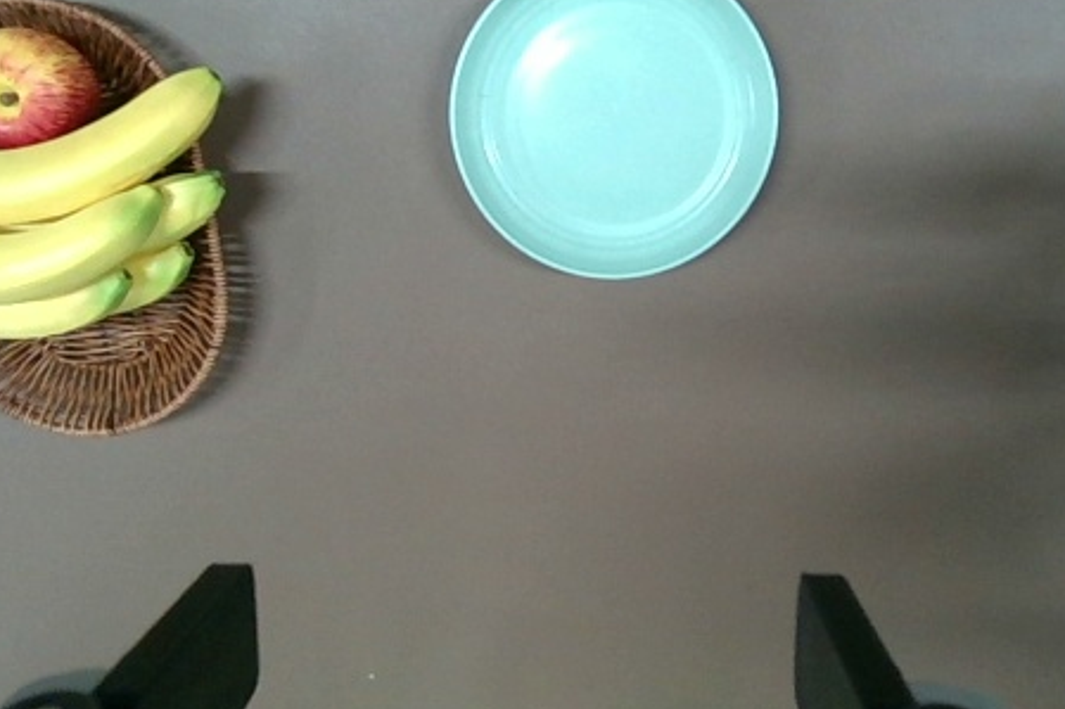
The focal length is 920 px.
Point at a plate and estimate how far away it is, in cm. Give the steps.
Pixel: (613, 79)
Edges: (451, 113), (776, 113)
Apparent span = 776 − 451 = 325 px
Physical span ≈ 19.8 cm
Distance = focal length × physical span / apparent span = 920 × 19.8 / 325 = 56.0 cm
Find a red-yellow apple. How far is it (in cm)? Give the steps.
Pixel: (22, 88)
Edges: (7, 26), (36, 141)
Apparent span = √((36 − 7)² + (141 − 26)²) = 119 px
Physical span ≈ 6.5 cm
Distance = focal length × physical span / apparent span = 920 × 6.5 / 119 = 50.3 cm
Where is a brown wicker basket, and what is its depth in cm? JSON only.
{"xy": [100, 380], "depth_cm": 61.5}
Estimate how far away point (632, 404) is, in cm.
62.2
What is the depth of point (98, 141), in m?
0.51
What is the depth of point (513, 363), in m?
0.62
